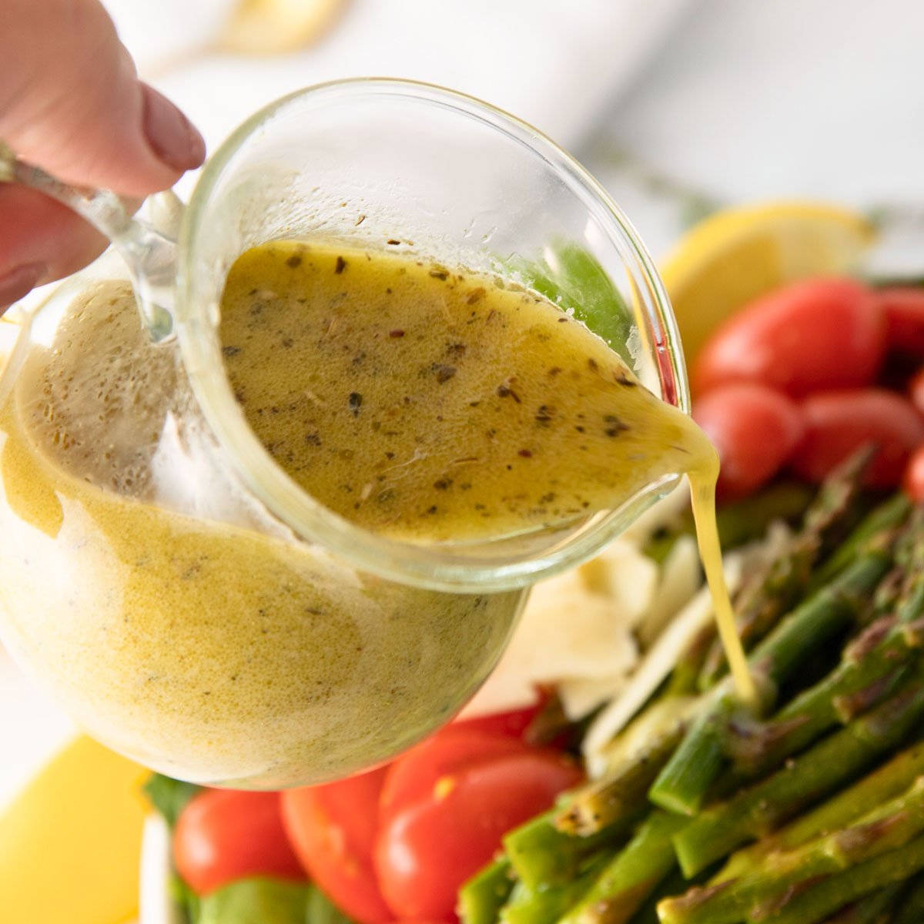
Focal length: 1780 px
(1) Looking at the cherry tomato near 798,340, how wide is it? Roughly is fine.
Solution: The cherry tomato near 798,340 is roughly 2 centimeters across.
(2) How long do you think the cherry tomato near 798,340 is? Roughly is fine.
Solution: The maximum extent of the cherry tomato near 798,340 is roughly 4 centimeters.
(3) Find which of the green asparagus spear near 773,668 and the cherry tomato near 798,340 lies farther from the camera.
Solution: Given the green asparagus spear near 773,668 and the cherry tomato near 798,340, the farther one from the lens is the cherry tomato.
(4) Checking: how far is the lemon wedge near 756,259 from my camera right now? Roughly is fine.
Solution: The camera is separated from the lemon wedge near 756,259 by 39 centimeters.
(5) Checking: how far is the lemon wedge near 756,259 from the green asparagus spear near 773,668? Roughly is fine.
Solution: As the crow flies, the lemon wedge near 756,259 to the green asparagus spear near 773,668 is 13 centimeters.
